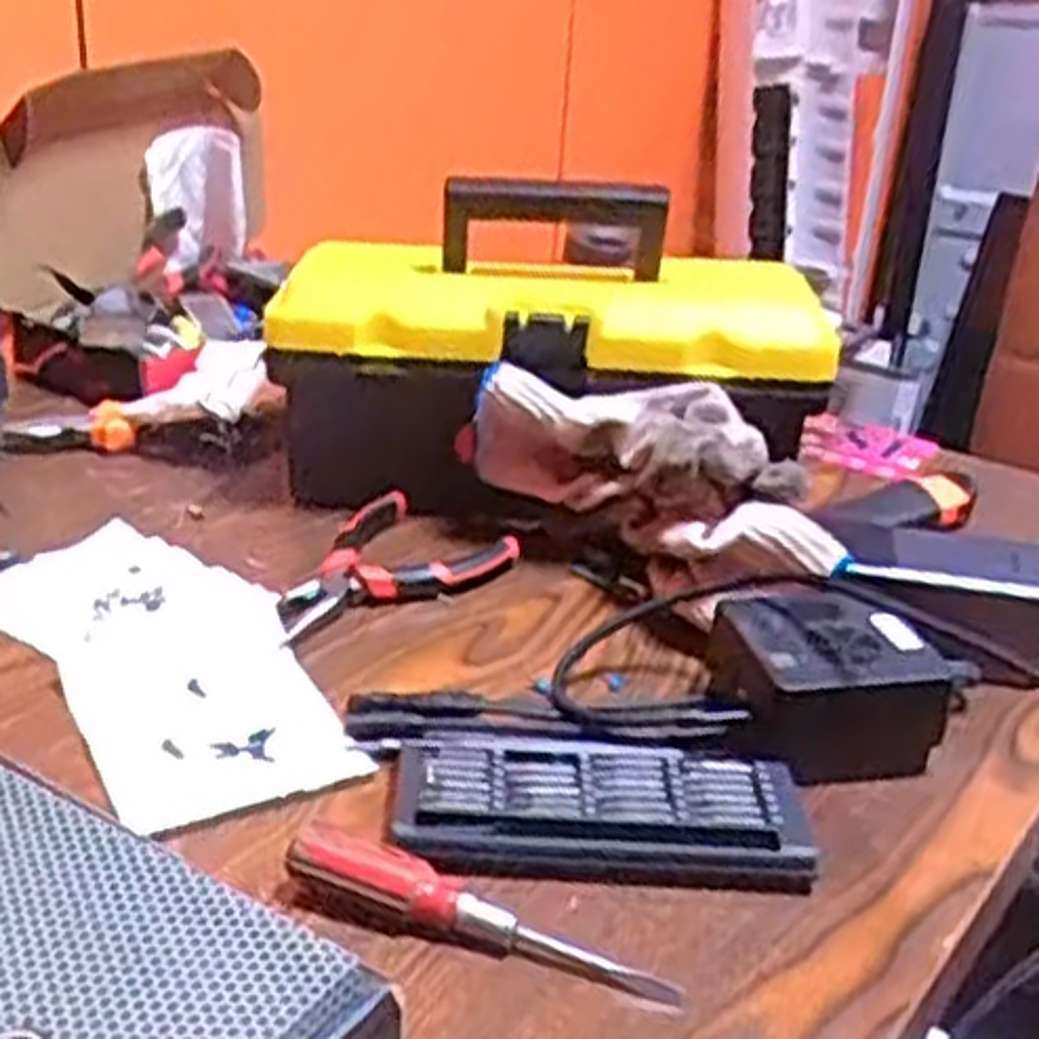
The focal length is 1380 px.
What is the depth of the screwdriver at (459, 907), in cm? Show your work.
Edge pixels: (299, 835), (678, 1008)
Physical size across the view ≈ 14.6 cm
Size in the image = √((678 - 299)² + (1008 - 835)²) = 417 px
Depth = focal length × physical size / size in the image = 1380 × 14.6 / 417 = 48.3 cm
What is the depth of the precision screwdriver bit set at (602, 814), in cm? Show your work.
Edge pixels: (389, 801), (812, 830)
Physical size across the view ≈ 16.7 cm
Size in the image = √((812 - 389)² + (830 - 801)²) = 424 px
Depth = focal length × physical size / size in the image = 1380 × 16.7 / 424 = 54.4 cm
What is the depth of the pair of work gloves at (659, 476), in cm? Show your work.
Edge pixels: (472, 457), (808, 492)
Physical size across the view ≈ 16.7 cm
Size in the image = √((808 - 472)² + (492 - 457)²) = 338 px
Depth = focal length × physical size / size in the image = 1380 × 16.7 / 338 = 68.2 cm
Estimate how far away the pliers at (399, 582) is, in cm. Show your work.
Edge pixels: (277, 613), (517, 536)
Physical size across the view ≈ 13.1 cm
Size in the image = √((517 - 277)² + (613 - 536)²) = 252 px
Depth = focal length × physical size / size in the image = 1380 × 13.1 / 252 = 71.7 cm
